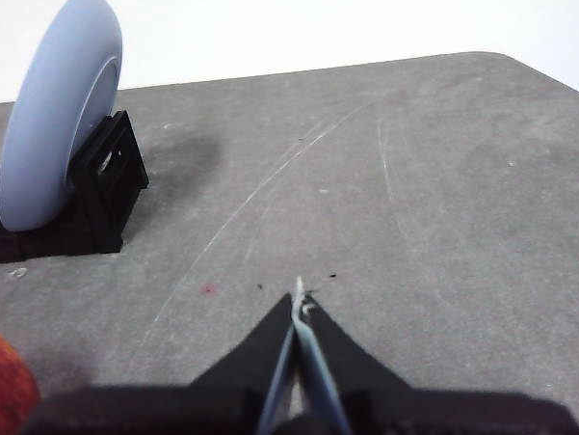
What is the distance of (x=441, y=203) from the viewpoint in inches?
14.84

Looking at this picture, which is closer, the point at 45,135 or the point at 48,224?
the point at 45,135

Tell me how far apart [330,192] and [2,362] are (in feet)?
0.93

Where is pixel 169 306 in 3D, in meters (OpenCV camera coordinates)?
(-0.082, 0.061, 0.299)

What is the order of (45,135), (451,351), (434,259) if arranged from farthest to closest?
1. (434,259)
2. (45,135)
3. (451,351)

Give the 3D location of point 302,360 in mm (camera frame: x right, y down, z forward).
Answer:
(3, 36, 110)

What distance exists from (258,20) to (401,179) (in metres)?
0.42

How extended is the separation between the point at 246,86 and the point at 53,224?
1.430 feet

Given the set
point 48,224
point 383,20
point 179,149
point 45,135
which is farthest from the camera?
point 383,20

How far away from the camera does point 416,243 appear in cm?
33.5

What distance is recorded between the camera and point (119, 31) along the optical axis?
0.36 metres

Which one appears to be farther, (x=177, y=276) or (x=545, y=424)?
(x=177, y=276)

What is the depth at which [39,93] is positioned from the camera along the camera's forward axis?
26.2 centimetres

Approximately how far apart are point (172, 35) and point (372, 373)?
28.28 inches

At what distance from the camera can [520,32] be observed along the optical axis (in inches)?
28.55

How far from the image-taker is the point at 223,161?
18.98 inches

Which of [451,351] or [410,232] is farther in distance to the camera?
[410,232]

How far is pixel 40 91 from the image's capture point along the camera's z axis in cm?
26.2

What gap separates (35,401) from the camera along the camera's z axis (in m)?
0.22

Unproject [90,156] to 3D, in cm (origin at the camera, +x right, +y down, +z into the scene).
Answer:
(-14.7, -4.5, 32.5)

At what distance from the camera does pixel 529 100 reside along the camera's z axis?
554 millimetres

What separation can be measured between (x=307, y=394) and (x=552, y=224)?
0.31 m

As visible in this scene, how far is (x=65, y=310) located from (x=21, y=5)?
1.867 feet
